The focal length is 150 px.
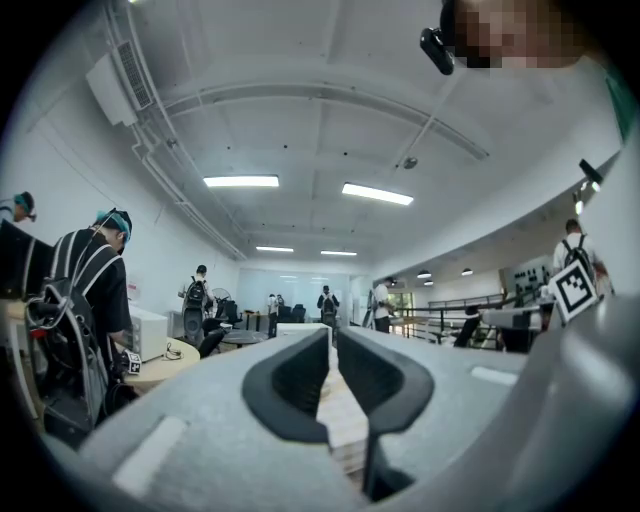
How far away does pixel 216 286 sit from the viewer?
161.06 inches

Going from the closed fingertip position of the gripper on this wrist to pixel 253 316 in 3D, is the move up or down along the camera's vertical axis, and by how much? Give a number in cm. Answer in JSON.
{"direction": "down", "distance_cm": 215.2}

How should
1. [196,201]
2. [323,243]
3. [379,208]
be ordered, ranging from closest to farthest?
[196,201] → [379,208] → [323,243]

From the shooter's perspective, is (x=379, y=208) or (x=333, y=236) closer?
(x=379, y=208)

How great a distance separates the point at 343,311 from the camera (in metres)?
5.468

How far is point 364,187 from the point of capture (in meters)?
2.089

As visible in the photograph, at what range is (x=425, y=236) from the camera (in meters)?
3.704

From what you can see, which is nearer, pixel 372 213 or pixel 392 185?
pixel 392 185

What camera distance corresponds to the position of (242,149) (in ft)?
7.334

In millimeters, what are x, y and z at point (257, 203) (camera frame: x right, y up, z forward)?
(-1873, 1374, 3828)

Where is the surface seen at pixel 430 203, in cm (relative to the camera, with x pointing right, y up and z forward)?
(282.0, 135.2, 350.2)

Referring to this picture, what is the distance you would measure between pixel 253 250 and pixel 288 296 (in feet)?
7.560

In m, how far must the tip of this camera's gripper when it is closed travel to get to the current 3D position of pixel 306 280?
5.690

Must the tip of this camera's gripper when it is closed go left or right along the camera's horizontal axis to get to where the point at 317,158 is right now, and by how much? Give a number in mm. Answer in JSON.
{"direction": "left", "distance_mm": 166}

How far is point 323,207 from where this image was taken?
13.445 ft

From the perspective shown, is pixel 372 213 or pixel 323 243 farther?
pixel 323 243

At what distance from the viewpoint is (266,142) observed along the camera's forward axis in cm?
216.9

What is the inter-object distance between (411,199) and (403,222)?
105.71 inches

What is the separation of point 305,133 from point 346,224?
10.734 feet

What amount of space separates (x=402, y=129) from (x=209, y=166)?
3731 mm

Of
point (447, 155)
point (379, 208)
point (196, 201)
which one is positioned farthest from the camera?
point (379, 208)

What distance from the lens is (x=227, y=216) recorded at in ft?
13.748

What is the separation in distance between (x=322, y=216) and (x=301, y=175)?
5.589 feet

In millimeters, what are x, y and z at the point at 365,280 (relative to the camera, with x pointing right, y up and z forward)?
(1723, -1178, 6406)

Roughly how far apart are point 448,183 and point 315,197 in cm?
322.5

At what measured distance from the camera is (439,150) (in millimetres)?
2028

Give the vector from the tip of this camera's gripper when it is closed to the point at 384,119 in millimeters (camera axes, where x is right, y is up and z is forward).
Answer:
(873, 2075, 1636)
